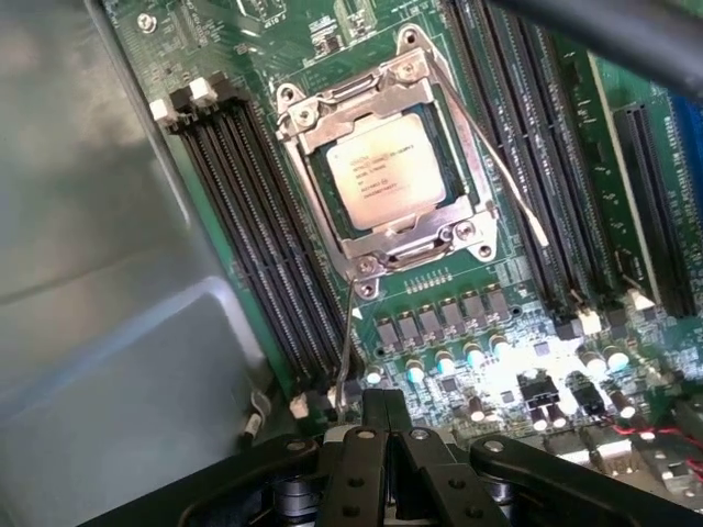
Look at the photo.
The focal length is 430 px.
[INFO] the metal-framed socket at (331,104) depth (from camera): 0.181m
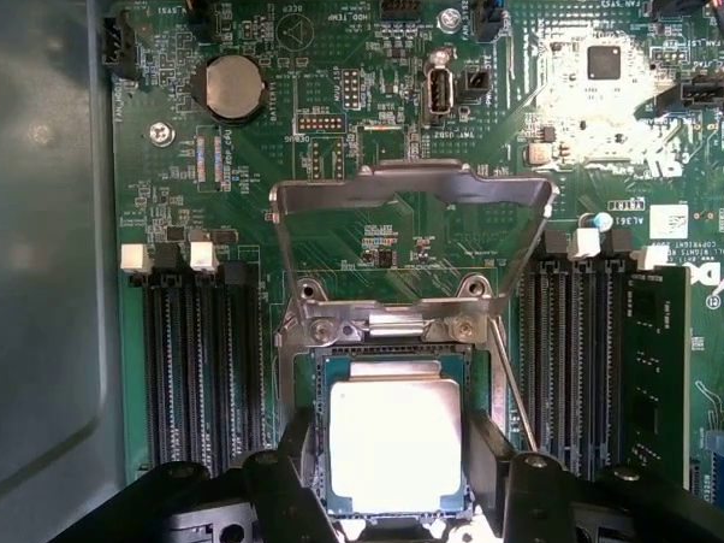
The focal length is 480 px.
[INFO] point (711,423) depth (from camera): 0.165m
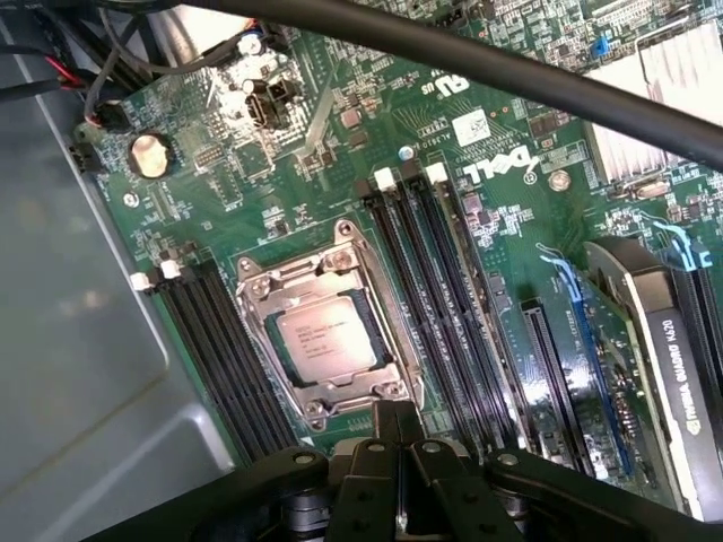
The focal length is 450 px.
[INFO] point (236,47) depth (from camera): 0.196m
